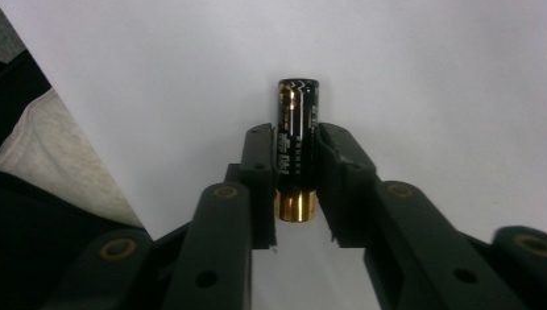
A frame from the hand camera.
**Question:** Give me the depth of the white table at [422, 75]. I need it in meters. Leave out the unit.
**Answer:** 0.103

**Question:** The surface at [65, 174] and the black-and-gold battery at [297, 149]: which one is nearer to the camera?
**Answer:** black-and-gold battery at [297, 149]

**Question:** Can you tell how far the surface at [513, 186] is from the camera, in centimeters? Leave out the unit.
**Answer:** 10.8

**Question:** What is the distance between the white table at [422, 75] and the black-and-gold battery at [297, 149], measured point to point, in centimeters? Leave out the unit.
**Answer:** 5.5

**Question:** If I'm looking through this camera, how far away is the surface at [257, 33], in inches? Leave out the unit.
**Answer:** 4.1

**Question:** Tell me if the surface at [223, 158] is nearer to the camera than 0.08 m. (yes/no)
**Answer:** no

